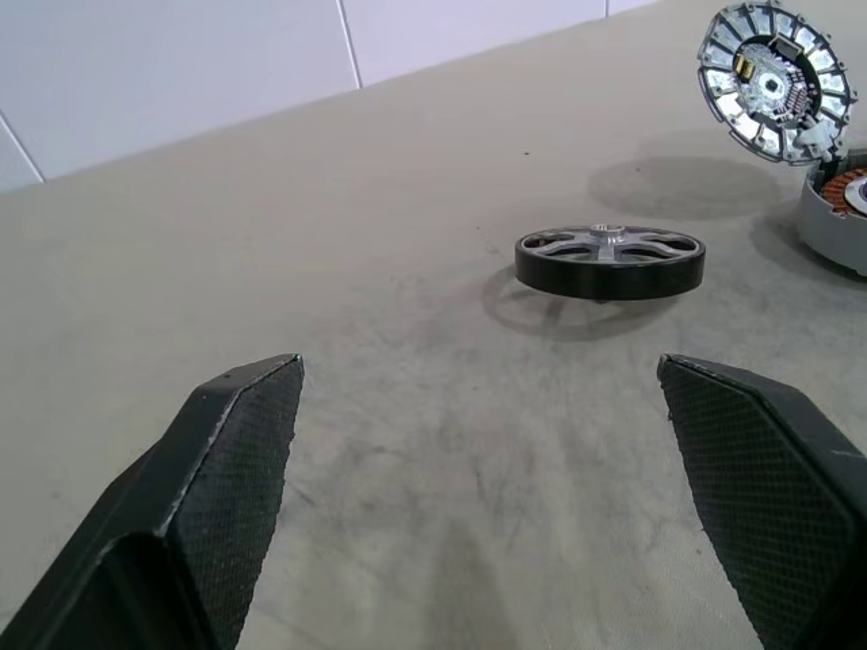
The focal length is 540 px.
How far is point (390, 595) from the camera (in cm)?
15.9
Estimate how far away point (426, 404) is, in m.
0.215
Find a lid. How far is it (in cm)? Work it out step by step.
Position in the image: (772, 75)
Edge pixels: (708, 34), (844, 131)
Apparent size = sqrt((844 - 708)^2 + (131 - 34)^2) = 167 px
Actual size ≈ 8.3 cm
Depth = focal length * actual size / apparent size = 540 * 8.3 / 167 = 26.8 cm
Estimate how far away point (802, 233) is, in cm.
24.5
